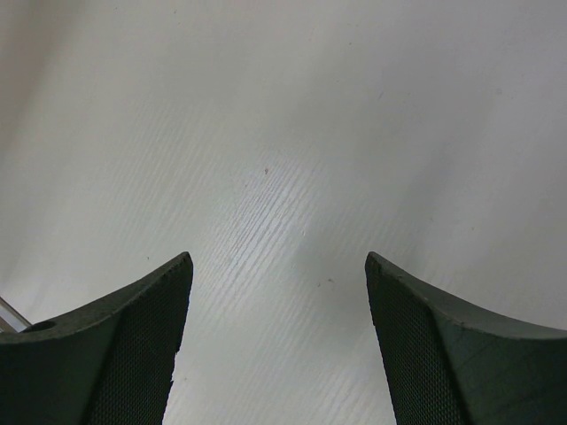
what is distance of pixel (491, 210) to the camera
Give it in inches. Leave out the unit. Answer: 7.8
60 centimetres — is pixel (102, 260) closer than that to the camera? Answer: Yes.
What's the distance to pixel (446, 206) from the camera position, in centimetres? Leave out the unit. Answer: 20.3
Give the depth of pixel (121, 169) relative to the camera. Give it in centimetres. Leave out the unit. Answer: 26.3
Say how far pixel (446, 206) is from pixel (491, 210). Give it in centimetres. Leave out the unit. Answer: 2.4
